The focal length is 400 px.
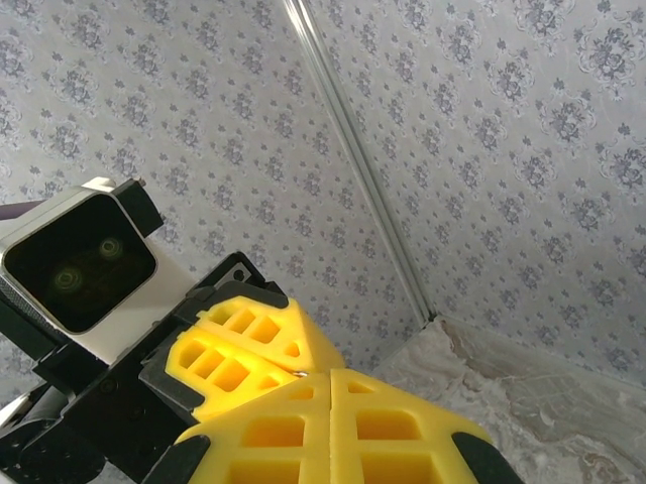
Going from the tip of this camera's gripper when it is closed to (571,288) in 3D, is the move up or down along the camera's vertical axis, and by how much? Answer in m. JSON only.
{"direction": "down", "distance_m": 0.037}

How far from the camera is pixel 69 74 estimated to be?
0.60m

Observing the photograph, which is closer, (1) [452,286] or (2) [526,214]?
(2) [526,214]

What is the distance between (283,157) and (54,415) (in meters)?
0.61

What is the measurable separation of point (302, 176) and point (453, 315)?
479mm

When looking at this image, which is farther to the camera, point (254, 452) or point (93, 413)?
point (93, 413)

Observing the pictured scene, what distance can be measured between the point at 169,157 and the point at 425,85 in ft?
1.46

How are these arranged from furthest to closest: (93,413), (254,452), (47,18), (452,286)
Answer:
(452,286) → (47,18) → (93,413) → (254,452)

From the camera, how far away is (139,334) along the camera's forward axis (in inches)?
6.47

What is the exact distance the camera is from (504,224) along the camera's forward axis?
2.121ft

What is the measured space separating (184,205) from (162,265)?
1.860 ft

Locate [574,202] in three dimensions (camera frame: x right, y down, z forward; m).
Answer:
(0.336, -0.054, 0.524)

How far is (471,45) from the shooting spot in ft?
1.71

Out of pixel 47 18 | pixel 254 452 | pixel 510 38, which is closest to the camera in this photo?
pixel 254 452

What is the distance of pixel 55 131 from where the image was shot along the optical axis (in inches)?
23.60

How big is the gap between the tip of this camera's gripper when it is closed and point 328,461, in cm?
3.6

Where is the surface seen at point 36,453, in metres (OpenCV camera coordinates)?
(-0.168, 0.123, 0.228)

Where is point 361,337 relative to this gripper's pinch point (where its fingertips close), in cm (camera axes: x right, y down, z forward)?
(8.7, 18.7, 82.8)

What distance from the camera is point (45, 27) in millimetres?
580

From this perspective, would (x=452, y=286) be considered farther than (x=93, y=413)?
Yes

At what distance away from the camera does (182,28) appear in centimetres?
66.9

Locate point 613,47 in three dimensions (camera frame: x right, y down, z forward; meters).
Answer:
(0.295, -0.199, 0.399)

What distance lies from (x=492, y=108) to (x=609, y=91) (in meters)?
0.15

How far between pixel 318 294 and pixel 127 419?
2.315 ft

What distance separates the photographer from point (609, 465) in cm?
51.8

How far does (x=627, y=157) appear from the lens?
444 mm

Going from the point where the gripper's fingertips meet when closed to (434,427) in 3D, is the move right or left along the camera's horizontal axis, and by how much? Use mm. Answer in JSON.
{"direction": "right", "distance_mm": 17}
